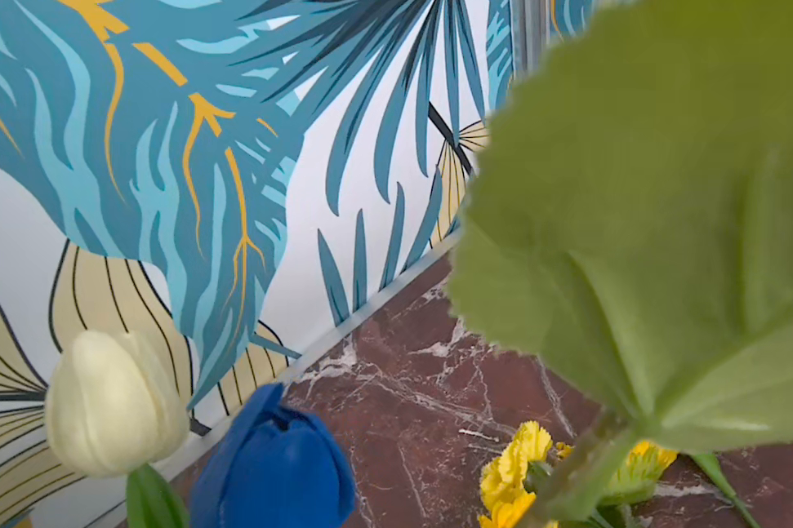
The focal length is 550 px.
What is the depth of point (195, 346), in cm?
50.9
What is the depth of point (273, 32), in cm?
46.9
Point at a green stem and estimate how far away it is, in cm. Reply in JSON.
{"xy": [715, 470], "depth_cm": 42.8}
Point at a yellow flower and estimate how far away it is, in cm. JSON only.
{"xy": [502, 484], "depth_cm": 38.5}
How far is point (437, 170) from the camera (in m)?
0.68
